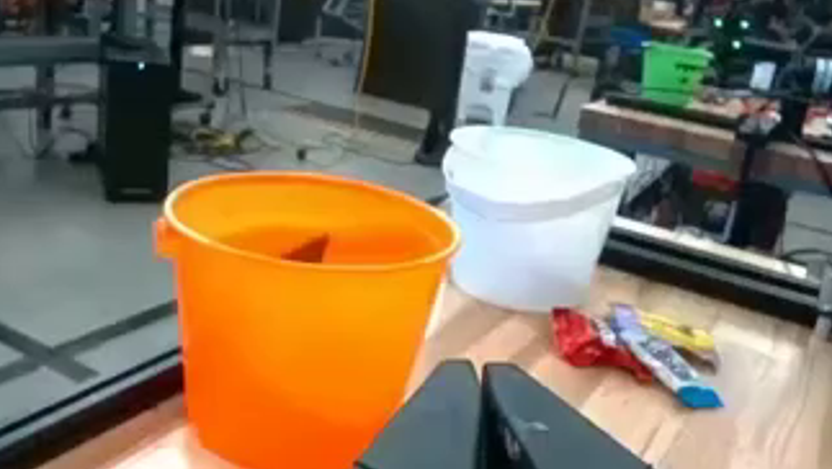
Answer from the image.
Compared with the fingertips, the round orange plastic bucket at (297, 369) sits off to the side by 6.1 cm to the left.
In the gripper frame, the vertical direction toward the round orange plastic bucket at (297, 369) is down.
